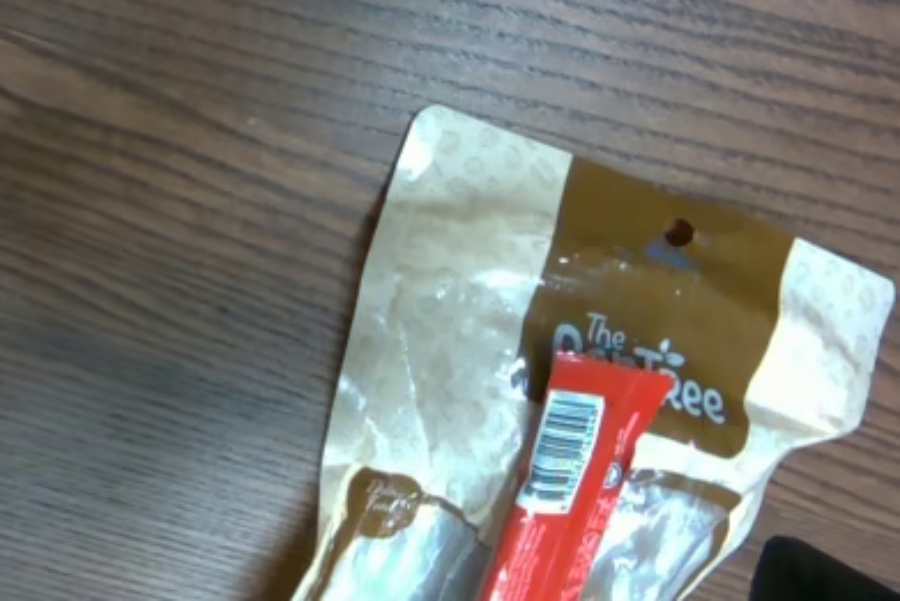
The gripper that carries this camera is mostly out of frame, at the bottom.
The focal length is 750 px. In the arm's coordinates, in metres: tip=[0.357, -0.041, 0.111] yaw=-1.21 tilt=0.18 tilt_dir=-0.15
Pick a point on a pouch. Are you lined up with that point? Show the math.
Pouch: pixel (618, 358)
Where the gripper would land: (305, 306)
Gap right in the image ≈ 0.082 m
Gap up in the image ≈ -0.009 m
Image right, in the arm's axes = (cos(yaw), sin(yaw)) = (cos(-1.21), sin(-1.21)) = (0.353, -0.936)
Image up, in the arm's axes = (-sin(yaw), cos(yaw)) = (0.936, 0.353)
Move = gap right * image right + gap up * image up = 0.082 * (0.353, -0.936) + (-0.009) * (0.936, 0.353) = (0.021, -0.080) m
Goal = tip + move = (0.357, -0.041) + (0.021, -0.080) = (0.378, -0.121) m
Distance to move = sqrt(0.021^2 + (-0.080)^2) = 0.083 m
Lined up (within 0.02 m)? 0.083 >= 0.02, so no
